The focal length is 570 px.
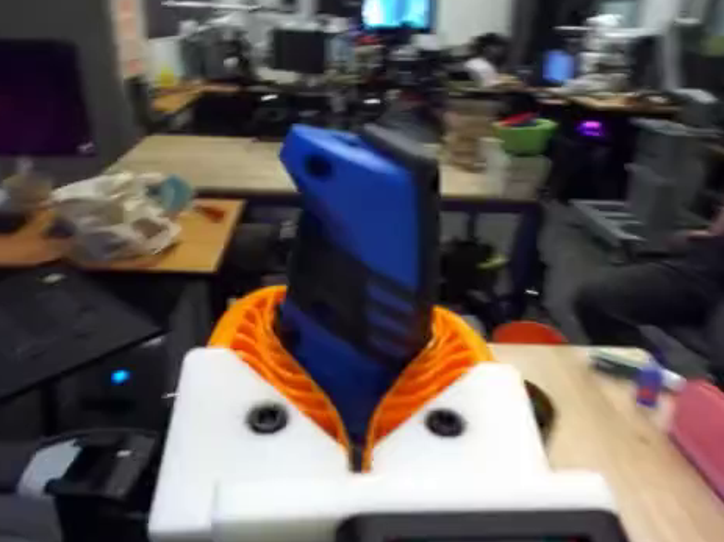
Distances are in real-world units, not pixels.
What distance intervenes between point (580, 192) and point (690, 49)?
48.27 inches

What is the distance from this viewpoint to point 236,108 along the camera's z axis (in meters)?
4.218

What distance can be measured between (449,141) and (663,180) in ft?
5.300

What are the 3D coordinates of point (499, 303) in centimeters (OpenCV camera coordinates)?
(62.8, 14.9, 264.3)

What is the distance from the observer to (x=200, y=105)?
4.260 meters

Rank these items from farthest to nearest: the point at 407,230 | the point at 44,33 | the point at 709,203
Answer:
the point at 709,203, the point at 44,33, the point at 407,230

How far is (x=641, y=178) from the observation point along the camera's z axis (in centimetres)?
369.5

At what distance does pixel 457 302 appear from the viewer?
2806 mm

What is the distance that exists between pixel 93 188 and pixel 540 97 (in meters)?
4.179

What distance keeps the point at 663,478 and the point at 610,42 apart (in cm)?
475.7

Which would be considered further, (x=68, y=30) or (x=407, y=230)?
(x=68, y=30)

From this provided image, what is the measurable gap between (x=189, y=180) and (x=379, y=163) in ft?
6.722

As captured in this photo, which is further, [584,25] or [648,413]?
[584,25]

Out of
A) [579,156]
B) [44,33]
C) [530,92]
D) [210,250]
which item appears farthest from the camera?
[530,92]

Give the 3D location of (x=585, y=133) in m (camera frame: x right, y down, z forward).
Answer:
(1.690, -1.045, 4.366)

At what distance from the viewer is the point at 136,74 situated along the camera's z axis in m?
2.794

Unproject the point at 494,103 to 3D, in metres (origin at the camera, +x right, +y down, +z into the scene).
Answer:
(0.593, -0.750, 2.562)

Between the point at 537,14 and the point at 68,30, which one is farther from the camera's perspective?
the point at 537,14

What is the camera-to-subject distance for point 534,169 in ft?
7.381

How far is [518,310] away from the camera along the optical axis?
2.468m

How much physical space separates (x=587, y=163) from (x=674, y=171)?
1.017m

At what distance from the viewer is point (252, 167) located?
227.1 centimetres

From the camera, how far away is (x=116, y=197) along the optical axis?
1.476 meters
